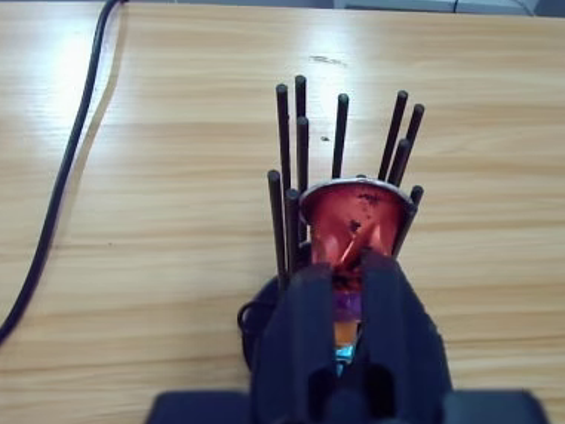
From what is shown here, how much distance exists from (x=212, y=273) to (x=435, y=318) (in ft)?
0.56

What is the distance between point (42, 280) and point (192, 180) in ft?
0.43

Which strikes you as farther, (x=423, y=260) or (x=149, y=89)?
(x=149, y=89)

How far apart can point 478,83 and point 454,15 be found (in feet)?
0.34

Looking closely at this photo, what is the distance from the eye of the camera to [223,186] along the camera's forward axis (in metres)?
0.38

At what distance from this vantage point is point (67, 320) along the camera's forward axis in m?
0.32

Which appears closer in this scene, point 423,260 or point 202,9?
point 423,260

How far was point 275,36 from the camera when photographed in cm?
47.9

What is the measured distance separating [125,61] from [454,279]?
1.168ft

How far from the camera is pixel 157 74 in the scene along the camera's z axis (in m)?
0.45

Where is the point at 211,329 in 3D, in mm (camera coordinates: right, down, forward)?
(-50, 83, 311)

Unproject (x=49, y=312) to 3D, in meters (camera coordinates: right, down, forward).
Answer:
(-0.160, 0.070, 0.321)

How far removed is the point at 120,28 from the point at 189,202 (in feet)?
0.70

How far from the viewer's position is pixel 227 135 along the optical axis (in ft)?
1.34

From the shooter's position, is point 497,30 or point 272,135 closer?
point 272,135

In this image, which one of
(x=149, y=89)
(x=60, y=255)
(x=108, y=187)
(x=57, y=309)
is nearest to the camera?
(x=57, y=309)

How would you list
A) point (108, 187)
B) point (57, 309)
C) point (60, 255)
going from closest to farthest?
point (57, 309)
point (60, 255)
point (108, 187)

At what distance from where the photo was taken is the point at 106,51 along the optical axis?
0.46 m

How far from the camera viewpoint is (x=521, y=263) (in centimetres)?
33.5

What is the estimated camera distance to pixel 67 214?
14.37 inches

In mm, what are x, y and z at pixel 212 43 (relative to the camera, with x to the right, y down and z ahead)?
(-64, -159, 471)

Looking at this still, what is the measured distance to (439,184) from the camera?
0.38 m

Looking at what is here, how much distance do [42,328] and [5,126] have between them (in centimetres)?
18.8
